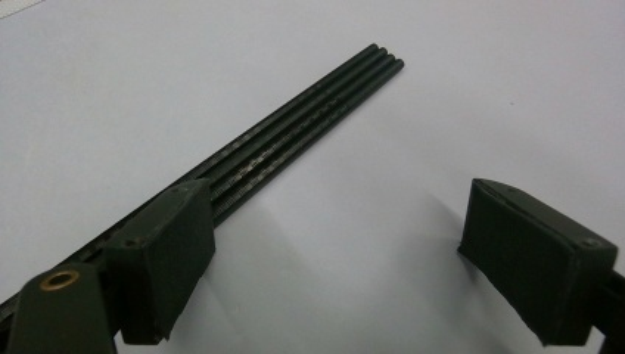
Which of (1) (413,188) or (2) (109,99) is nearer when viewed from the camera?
(1) (413,188)

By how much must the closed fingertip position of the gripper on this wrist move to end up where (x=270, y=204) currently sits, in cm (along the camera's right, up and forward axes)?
(-2.3, -0.3, -0.4)

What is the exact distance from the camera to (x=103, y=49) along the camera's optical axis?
14.6 centimetres

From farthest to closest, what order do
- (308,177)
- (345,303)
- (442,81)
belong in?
1. (442,81)
2. (308,177)
3. (345,303)

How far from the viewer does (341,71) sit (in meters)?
0.132

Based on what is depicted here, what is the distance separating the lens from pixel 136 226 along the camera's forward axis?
0.197 ft

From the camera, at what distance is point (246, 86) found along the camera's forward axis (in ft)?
0.438

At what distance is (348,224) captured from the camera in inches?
4.11

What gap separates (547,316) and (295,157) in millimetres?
81

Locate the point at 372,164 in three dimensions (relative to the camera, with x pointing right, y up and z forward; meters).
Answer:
(0.022, 0.004, 0.115)

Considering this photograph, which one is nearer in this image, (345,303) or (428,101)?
(345,303)

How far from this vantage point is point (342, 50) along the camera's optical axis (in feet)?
0.473

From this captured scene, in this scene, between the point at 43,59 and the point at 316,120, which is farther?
the point at 43,59

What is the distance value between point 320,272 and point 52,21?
0.176 meters

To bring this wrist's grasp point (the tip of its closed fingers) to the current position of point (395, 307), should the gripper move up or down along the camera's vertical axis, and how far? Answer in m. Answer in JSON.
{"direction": "down", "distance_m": 0.031}

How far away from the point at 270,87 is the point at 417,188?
7.1 cm

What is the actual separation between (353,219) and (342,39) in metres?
0.088

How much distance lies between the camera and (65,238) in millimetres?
102

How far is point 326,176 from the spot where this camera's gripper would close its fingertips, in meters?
0.008

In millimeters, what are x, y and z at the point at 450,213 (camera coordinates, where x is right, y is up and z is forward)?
(46, -12, 106)

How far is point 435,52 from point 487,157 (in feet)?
0.185

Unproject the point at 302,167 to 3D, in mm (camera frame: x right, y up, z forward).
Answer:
(-3, 3, 115)

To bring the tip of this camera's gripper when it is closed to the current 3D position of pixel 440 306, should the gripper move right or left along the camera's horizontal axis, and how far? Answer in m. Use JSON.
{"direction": "right", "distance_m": 0.028}

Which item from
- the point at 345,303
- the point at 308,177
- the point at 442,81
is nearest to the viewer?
the point at 345,303

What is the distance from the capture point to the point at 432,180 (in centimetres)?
11.2

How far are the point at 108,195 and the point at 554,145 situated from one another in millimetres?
163

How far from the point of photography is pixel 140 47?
0.478 ft
